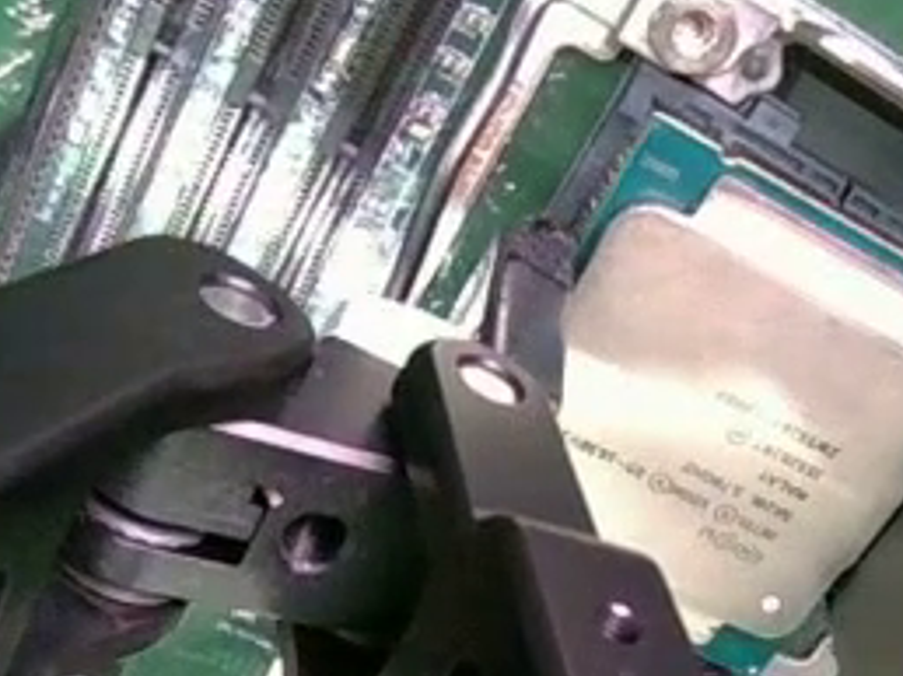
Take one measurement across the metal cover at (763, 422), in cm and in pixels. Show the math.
True size ≈ 4.1 cm
Opposite edges: (578, 288), (890, 514)
Apparent size = √((890 - 578)² + (514 - 288)²) = 385 px
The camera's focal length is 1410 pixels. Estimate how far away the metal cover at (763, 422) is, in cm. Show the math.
Depth = focal length × true size / apparent size = 1410 × 4.1 / 385 = 15.0 cm
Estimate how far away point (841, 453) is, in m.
0.144
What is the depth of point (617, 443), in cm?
14.1
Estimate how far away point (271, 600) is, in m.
0.104
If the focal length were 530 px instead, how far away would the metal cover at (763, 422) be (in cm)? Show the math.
Depth = focal length × true size / apparent size = 530 × 4.1 / 385 = 5.6 cm
